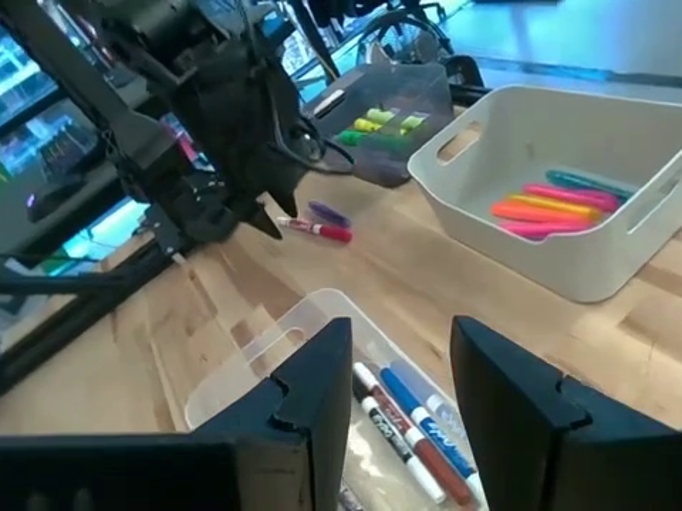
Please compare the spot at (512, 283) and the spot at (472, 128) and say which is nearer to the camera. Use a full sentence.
The nearer to the camera, of the spot at (512, 283) and the spot at (472, 128), is the spot at (512, 283).
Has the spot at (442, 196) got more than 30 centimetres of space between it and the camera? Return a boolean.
true
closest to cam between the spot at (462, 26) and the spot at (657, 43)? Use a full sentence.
Between the spot at (462, 26) and the spot at (657, 43), the one that comes first in depth is the spot at (657, 43).
